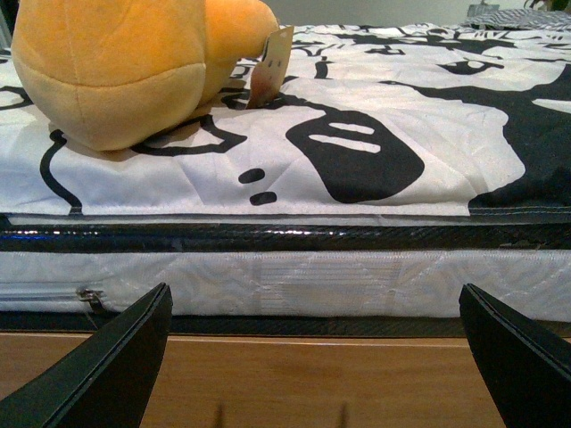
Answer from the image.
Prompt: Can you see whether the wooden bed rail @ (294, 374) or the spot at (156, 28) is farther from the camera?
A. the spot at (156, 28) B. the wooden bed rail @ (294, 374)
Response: B. the wooden bed rail @ (294, 374)

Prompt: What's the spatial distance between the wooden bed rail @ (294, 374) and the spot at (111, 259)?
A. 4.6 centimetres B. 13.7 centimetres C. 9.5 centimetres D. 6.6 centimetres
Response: B. 13.7 centimetres

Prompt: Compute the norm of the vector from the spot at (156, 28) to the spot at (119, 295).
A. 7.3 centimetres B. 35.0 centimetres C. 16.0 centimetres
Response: C. 16.0 centimetres

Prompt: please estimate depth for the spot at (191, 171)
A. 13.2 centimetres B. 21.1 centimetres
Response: B. 21.1 centimetres

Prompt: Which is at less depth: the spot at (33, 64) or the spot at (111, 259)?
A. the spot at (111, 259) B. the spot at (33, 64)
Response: B. the spot at (33, 64)

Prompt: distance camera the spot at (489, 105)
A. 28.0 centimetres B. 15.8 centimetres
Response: A. 28.0 centimetres

